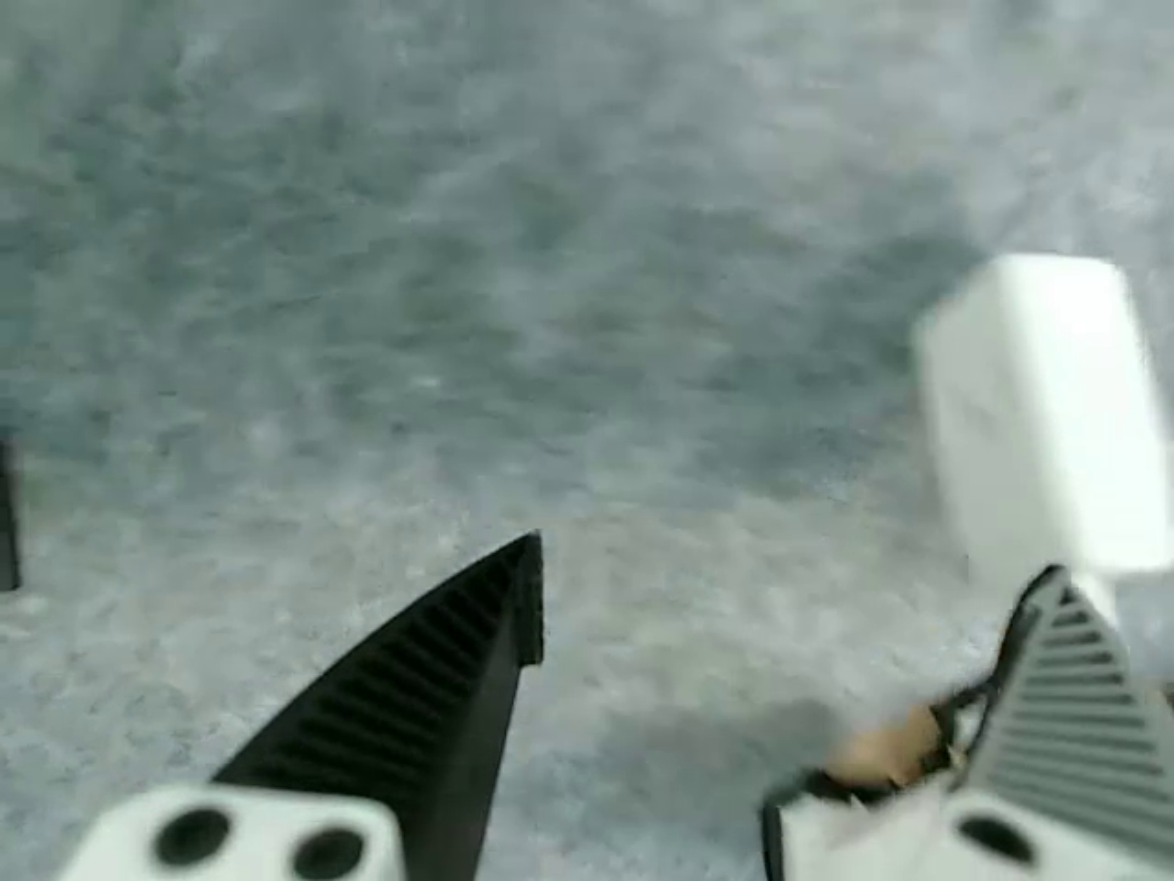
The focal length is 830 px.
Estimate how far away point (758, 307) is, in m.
0.146
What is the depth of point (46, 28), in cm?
11.2
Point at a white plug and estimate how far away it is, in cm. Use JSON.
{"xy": [1041, 399], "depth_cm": 12.3}
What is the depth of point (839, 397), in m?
0.158
